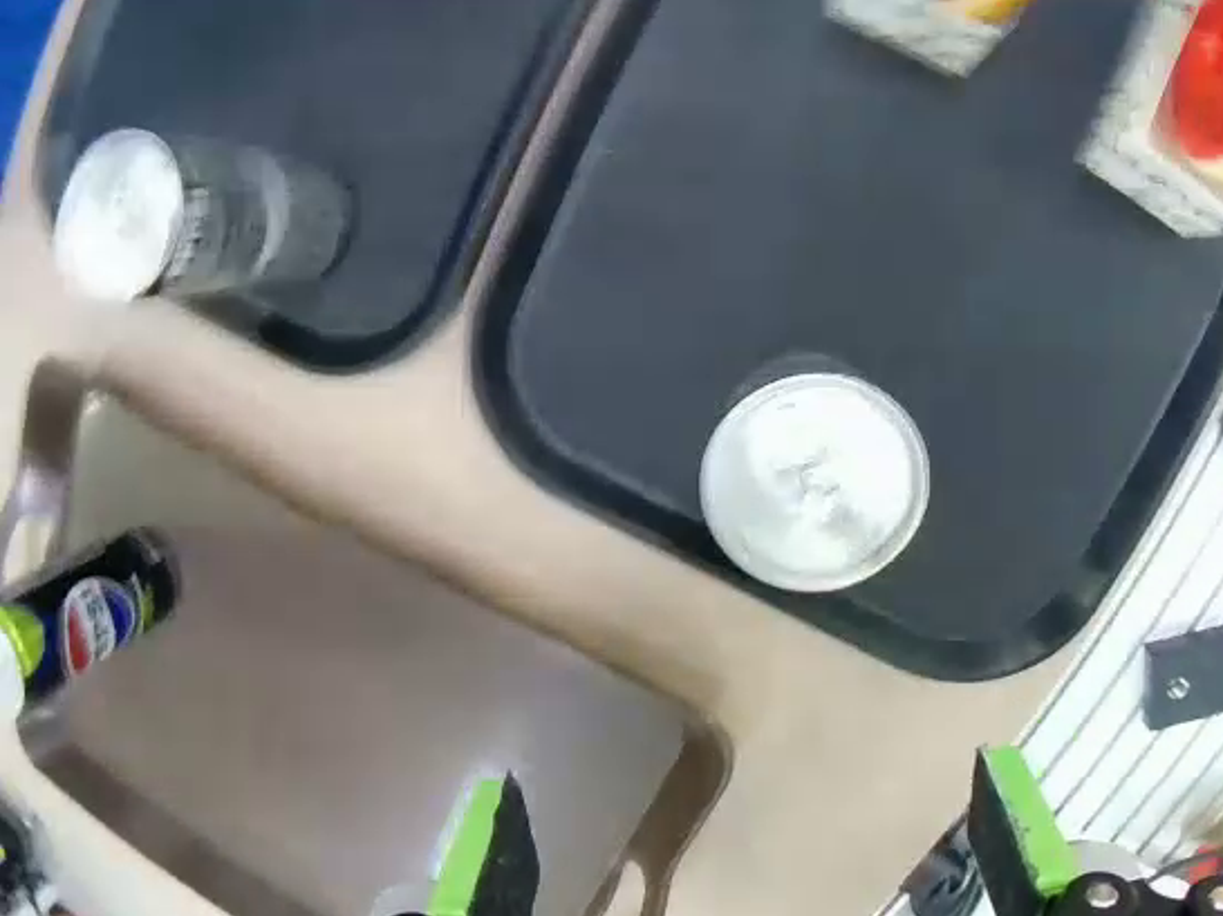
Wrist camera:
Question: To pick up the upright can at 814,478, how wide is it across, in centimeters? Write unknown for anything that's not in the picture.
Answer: Around 5.2 centimetres.

